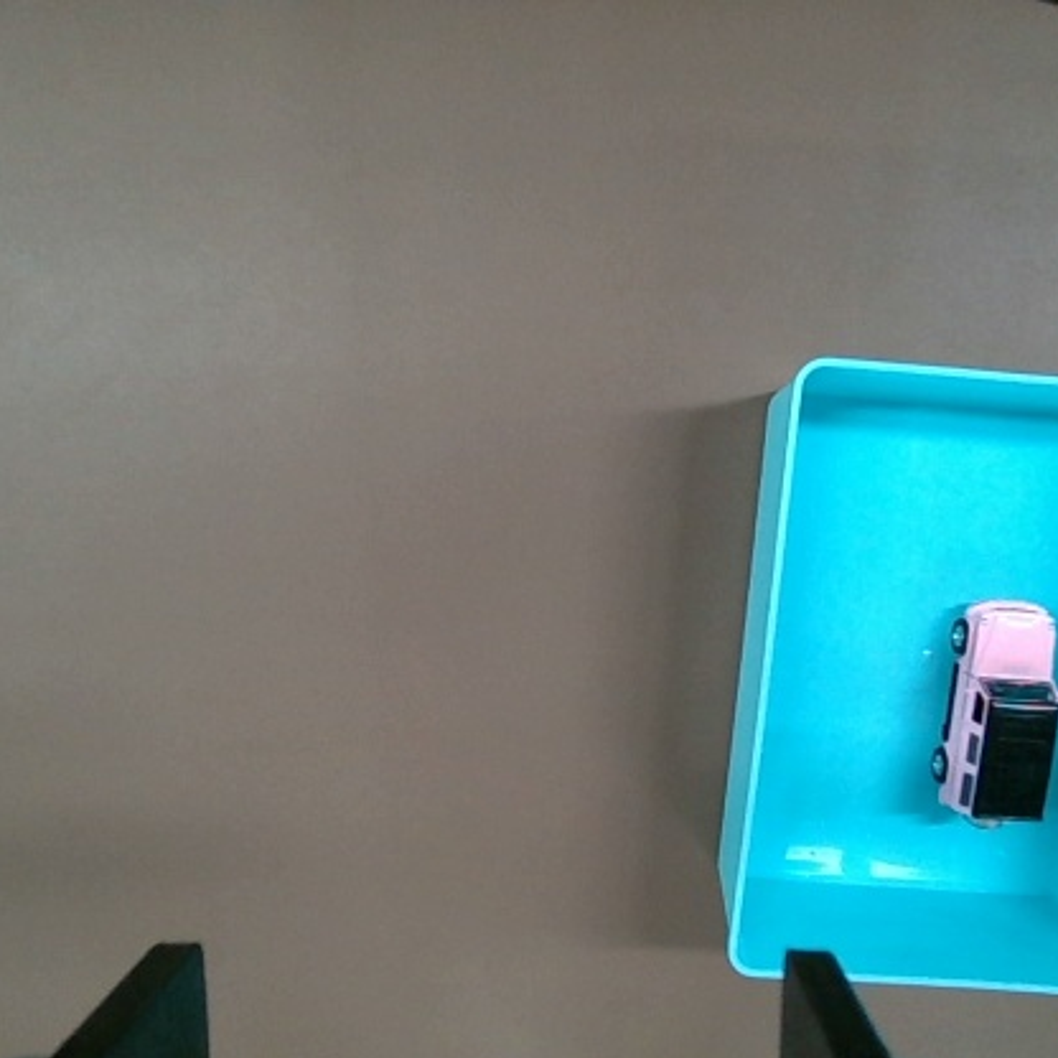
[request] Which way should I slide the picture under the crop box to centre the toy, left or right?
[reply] left
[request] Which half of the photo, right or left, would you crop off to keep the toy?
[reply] left
